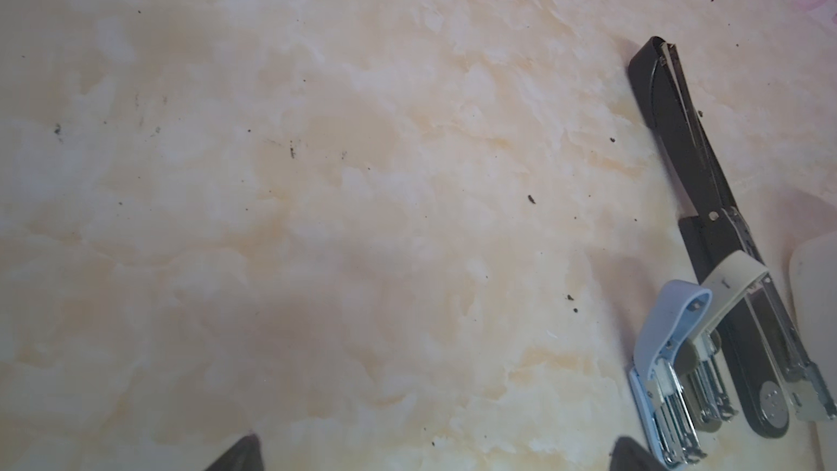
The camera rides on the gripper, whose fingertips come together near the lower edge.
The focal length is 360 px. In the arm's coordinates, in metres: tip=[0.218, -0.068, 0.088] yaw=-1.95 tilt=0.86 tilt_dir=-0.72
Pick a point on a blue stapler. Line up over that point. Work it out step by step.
Blue stapler: pixel (670, 319)
Spot straight below the gripper: (364, 426)
Error right in the image: about 0.149 m
Error up in the image: about 0.045 m
Image right, in the arm's axes = (cos(yaw), sin(yaw)) = (cos(-1.95), sin(-1.95)) = (-0.370, -0.929)
Image up, in the arm's axes = (-sin(yaw), cos(yaw)) = (0.929, -0.370)
Move = error right * image right + error up * image up = 0.149 * (-0.370, -0.929) + 0.045 * (0.929, -0.370) = (-0.013, -0.155) m
Goal = tip + move = (0.218, -0.068) + (-0.013, -0.155) = (0.205, -0.223) m
Distance to move = sqrt((-0.013)^2 + (-0.155)^2) = 0.156 m
Lined up before the move (within 0.02 m)? 0.156 >= 0.02, so no
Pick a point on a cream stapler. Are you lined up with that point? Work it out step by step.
Cream stapler: pixel (732, 273)
Spot straight below the gripper: (364, 426)
Error right in the image: about 0.179 m
Error up in the image: about 0.067 m
Image right, in the arm's axes = (cos(yaw), sin(yaw)) = (cos(-1.95), sin(-1.95)) = (-0.370, -0.929)
Image up, in the arm's axes = (-sin(yaw), cos(yaw)) = (0.929, -0.370)
Move = error right * image right + error up * image up = 0.179 * (-0.370, -0.929) + 0.067 * (0.929, -0.370) = (-0.004, -0.191) m
Goal = tip + move = (0.218, -0.068) + (-0.004, -0.191) = (0.214, -0.259) m
Distance to move = sqrt((-0.004)^2 + (-0.191)^2) = 0.191 m
Lined up (within 0.02 m)? 0.191 >= 0.02, so no
